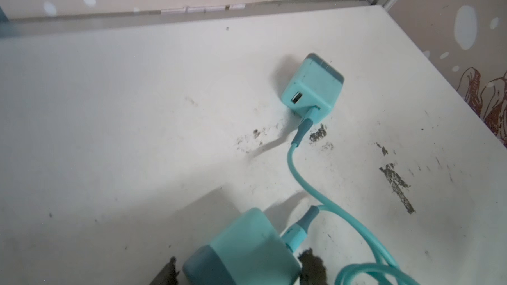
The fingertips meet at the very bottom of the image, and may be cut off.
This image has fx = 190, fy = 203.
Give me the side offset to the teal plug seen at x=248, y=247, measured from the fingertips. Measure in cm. Right 0.6 cm
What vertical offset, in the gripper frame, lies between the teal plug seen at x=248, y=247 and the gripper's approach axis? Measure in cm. Up 1.4 cm
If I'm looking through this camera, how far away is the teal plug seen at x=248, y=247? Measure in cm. 9.0 cm
